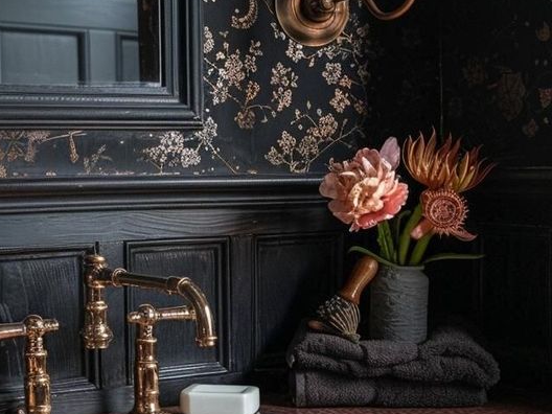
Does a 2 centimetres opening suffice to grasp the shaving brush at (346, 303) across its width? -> no
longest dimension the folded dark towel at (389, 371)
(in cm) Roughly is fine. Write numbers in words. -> twenty-six centimetres
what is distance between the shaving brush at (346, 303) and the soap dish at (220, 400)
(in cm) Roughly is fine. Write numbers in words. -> twenty-two centimetres
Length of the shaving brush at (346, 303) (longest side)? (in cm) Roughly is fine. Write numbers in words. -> eleven centimetres
